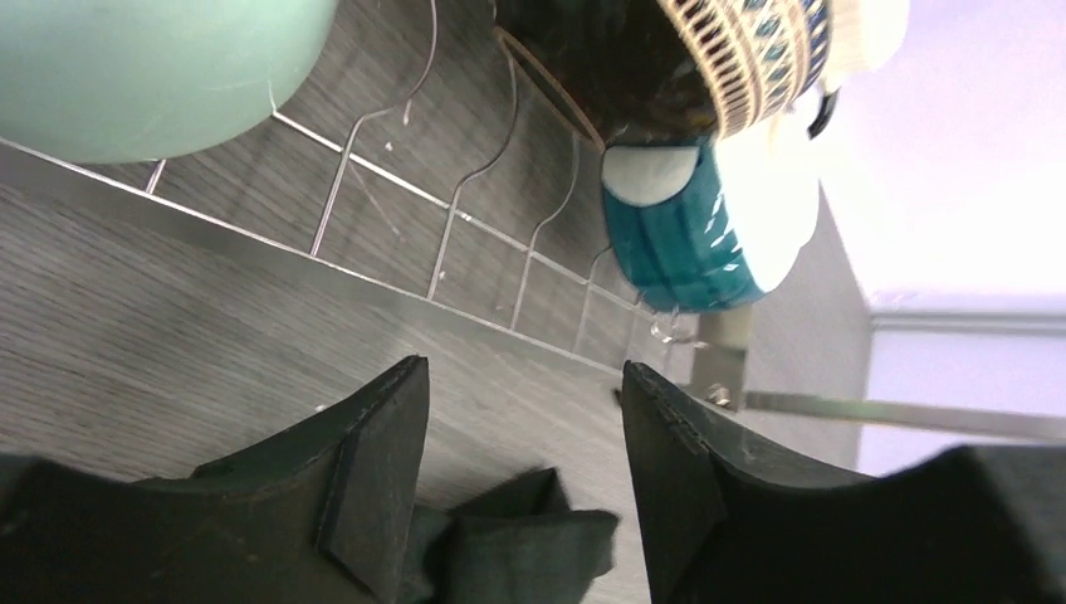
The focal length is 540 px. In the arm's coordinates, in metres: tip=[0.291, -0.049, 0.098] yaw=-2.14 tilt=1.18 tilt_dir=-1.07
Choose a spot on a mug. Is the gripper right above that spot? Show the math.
Mug: at (708, 201)
Where the gripper would land: (360, 363)
Error right in the image ≈ 0.086 m
Error up in the image ≈ 0.062 m
Image right, in the arm's axes = (cos(yaw), sin(yaw)) = (cos(-2.14), sin(-2.14)) = (-0.539, -0.842)
Image up, in the arm's axes = (-sin(yaw), cos(yaw)) = (0.842, -0.539)
Move = error right × image right + error up × image up = 0.086 × (-0.539, -0.842) + 0.062 × (0.842, -0.539) = (0.006, -0.106) m
Target = tip + move = (0.291, -0.049) + (0.006, -0.106) = (0.297, -0.155) m
Length of the move = √(0.006² + (-0.106)²) = 0.106 m
Lined up (within 0.02 m)? 0.106 ≥ 0.02, so no
